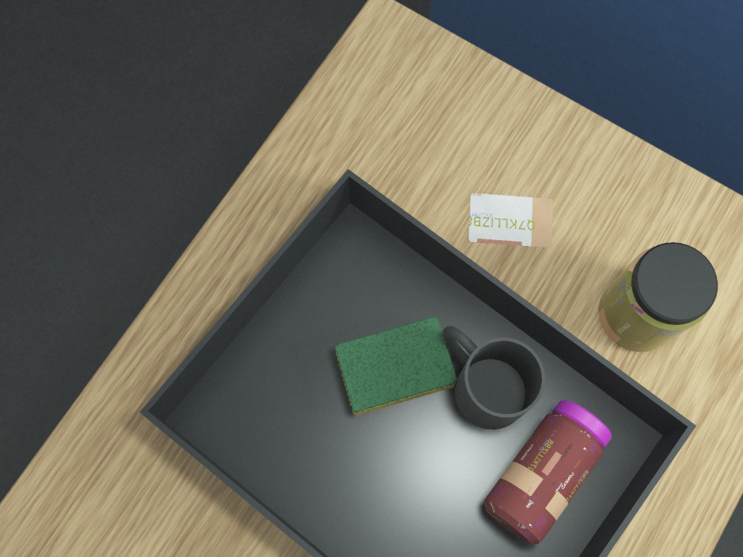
how far away is the jar seen at (548,472) from the camera in this shot
[cm]
=> Around 81.6 centimetres
In this image, is the spot at pixel (623,344) over 50 centimetres away from the camera?
=> Yep
I'm checking: the card seen at (511,220) further than 54 centimetres from the camera?
=> Yep
What is the depth value of the mug seen at (495,379)? [cm]
=> Around 89.6 centimetres
What is the distance between the camera and the sponge seen at (395,365)? [cm]
=> Around 87.2 centimetres
Which is closer to the camera if you compare the spot at pixel (251,197) and the spot at pixel (228,145)?
=> The spot at pixel (251,197)
Which of the spot at pixel (236,448) or the spot at pixel (160,201) is the shorter distance from the camera?
=> The spot at pixel (236,448)
Give me the depth of the spot at pixel (691,330). [cm]
=> Around 91.9 centimetres
